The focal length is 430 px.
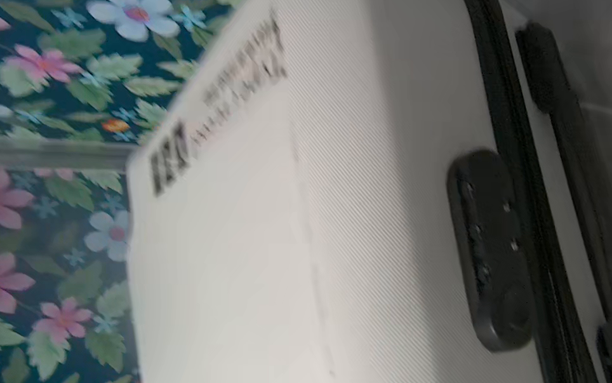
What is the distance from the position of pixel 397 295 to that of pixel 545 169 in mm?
113

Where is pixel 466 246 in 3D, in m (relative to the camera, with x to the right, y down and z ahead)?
(0.063, 0.020, 0.159)

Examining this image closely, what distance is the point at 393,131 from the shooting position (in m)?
0.167

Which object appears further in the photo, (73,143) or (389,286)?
(73,143)

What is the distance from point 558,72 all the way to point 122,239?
2.738 feet

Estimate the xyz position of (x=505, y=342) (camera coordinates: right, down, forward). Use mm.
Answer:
(77, 56, 151)

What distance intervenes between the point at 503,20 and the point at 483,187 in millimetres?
100

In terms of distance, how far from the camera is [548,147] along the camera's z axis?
21.2 centimetres

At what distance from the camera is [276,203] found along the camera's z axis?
0.644 ft

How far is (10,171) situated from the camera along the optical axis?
872 millimetres

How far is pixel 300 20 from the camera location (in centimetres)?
18.8

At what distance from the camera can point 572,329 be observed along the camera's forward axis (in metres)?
0.170

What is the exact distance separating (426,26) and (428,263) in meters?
0.100

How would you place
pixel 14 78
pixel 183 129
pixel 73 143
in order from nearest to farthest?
pixel 183 129 < pixel 14 78 < pixel 73 143

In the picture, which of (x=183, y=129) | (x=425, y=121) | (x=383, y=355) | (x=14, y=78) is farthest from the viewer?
(x=14, y=78)

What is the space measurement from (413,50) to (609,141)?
16.9 cm

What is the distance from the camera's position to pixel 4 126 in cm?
82.4

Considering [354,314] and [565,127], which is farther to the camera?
[565,127]

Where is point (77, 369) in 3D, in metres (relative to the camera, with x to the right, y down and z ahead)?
(-0.352, 0.276, 0.804)

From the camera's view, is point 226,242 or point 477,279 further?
point 226,242

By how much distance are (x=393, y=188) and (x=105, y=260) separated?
2.669 feet

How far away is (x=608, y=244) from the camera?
20.0 cm

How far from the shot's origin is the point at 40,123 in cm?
82.6
